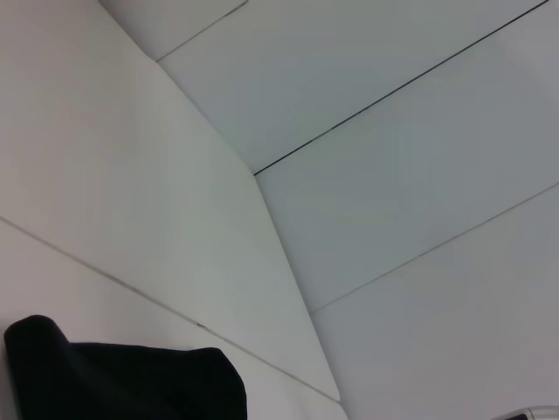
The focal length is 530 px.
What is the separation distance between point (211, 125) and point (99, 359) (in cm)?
77.2

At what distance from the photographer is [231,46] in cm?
97.2

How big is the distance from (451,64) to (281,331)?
26.42 inches

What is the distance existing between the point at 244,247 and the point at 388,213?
1.120 feet

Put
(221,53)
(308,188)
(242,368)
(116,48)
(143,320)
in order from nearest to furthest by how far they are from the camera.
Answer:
(143,320) → (242,368) → (116,48) → (221,53) → (308,188)

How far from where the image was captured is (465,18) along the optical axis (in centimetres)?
106.0

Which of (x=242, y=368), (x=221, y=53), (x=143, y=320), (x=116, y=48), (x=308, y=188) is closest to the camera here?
(x=143, y=320)

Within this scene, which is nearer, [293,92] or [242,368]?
[242,368]

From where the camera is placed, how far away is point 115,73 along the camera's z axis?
2.395 feet

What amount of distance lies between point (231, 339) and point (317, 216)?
1.796 feet

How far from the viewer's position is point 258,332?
2.394 ft

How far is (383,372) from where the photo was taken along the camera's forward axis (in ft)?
3.111

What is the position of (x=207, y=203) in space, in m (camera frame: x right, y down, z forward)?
(-0.100, -0.015, 0.809)

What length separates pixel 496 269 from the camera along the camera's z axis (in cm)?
93.1

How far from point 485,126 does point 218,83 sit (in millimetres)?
521

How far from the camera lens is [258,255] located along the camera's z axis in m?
0.926

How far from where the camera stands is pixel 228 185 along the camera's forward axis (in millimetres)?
981

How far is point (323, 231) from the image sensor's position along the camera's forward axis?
1114mm

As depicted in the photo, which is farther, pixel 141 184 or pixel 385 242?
pixel 385 242

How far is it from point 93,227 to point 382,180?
0.738 meters

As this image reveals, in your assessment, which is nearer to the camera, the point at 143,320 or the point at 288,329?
the point at 143,320

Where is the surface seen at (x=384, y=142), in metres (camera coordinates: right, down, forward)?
(0.235, -0.150, 1.124)

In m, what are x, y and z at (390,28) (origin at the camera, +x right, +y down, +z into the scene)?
(0.226, -0.356, 1.032)
